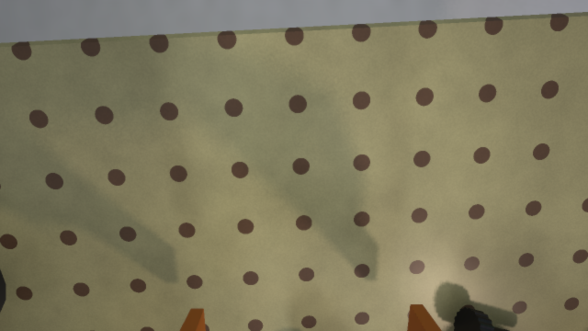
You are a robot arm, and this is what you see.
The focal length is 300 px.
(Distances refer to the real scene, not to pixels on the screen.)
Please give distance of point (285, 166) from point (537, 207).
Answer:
12.6 cm
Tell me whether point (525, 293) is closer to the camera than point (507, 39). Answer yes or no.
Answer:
no
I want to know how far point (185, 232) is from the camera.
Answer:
14.5 cm
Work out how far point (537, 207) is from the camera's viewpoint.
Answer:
14.8 cm
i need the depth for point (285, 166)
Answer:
13.9 cm
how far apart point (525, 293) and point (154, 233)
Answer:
19.3 cm
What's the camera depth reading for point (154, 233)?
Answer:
14.5 cm
